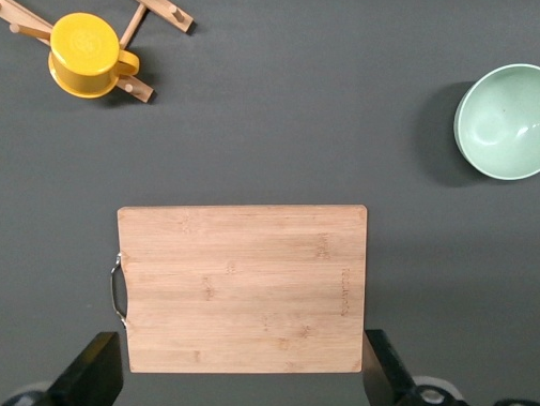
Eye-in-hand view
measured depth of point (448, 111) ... 0.54 meters
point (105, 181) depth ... 0.56 meters
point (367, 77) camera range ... 0.53 meters
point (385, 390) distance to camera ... 0.12 meters
